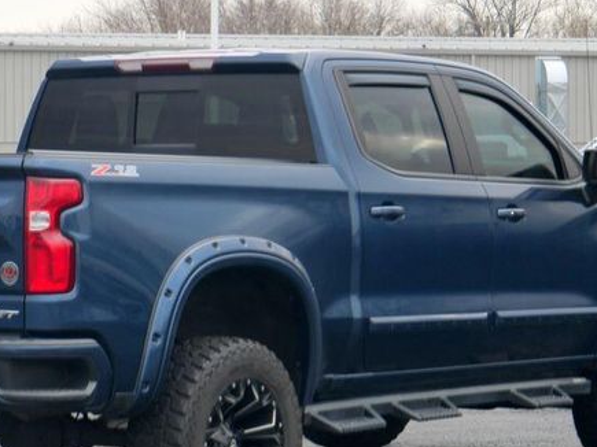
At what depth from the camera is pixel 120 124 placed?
30.9ft

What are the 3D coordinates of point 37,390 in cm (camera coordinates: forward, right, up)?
(729, -94, -60)

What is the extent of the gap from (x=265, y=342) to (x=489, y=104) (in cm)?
195

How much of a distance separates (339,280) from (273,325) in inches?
13.4

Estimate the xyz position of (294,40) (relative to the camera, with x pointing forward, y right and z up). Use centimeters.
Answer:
(5625, -12, 505)

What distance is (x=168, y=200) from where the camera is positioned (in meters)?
7.68

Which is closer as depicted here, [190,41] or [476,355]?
[476,355]

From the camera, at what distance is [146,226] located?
297 inches

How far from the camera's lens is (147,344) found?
24.7ft

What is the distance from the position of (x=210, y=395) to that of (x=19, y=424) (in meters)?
0.76

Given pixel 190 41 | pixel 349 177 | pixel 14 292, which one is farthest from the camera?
pixel 190 41

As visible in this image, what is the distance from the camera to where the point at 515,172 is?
971 centimetres

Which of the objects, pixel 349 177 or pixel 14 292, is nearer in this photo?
pixel 14 292

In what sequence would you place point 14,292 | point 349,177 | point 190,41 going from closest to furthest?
point 14,292, point 349,177, point 190,41

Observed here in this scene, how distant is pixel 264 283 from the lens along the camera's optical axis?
8.31 m

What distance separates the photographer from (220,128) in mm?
9006

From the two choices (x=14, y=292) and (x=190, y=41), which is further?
(x=190, y=41)

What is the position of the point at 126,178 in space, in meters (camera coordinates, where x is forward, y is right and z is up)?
(7.49, -0.63, 0.17)

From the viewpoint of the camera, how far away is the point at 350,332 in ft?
28.0

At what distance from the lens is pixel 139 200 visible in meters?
7.53

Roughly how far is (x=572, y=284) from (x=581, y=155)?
0.96 meters

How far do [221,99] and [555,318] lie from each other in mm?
1940

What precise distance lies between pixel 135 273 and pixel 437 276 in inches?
76.2
